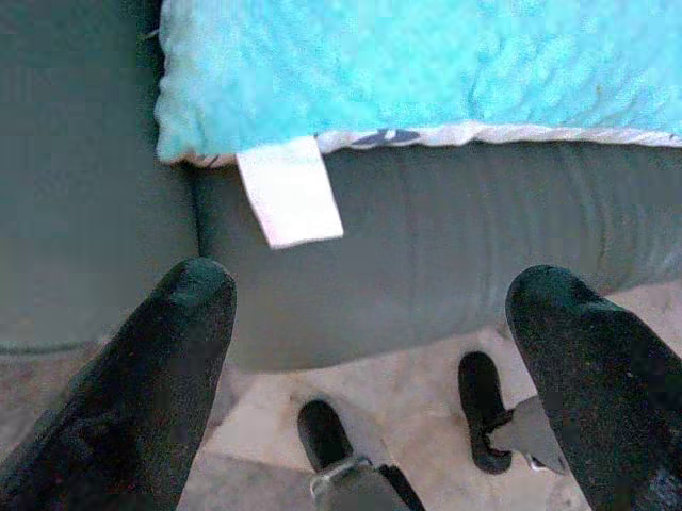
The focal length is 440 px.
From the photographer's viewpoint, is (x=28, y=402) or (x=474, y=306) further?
(x=28, y=402)

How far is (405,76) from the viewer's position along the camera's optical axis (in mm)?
234

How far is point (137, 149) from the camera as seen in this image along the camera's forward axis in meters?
0.215

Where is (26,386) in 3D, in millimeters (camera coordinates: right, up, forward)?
(-461, -189, 627)

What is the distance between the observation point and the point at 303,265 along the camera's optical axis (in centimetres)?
28.0

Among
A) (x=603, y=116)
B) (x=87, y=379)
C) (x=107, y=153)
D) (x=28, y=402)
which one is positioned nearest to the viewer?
(x=87, y=379)

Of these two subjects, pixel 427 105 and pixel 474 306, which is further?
pixel 474 306

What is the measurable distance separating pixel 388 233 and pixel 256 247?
8.7cm

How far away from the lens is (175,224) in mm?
234

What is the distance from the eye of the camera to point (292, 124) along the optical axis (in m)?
0.230

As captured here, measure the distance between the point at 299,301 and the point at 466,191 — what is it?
0.139m

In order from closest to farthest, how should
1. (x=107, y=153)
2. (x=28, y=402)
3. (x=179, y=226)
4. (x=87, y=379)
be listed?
(x=87, y=379), (x=107, y=153), (x=179, y=226), (x=28, y=402)

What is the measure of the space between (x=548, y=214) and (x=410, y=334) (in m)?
0.137

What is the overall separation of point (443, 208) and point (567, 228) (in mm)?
104

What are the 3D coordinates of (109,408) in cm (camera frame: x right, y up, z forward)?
(-3.1, -2.0, 5.7)

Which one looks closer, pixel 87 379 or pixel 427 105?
pixel 87 379

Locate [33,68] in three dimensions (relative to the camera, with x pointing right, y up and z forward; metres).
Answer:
(-0.134, 0.082, 0.187)

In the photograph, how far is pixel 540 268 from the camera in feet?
0.317

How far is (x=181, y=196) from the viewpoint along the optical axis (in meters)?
0.243

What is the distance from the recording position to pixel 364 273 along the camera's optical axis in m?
0.291

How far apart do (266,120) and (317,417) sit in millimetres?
522

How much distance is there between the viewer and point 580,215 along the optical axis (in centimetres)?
32.5

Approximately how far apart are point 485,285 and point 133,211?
9.42 inches
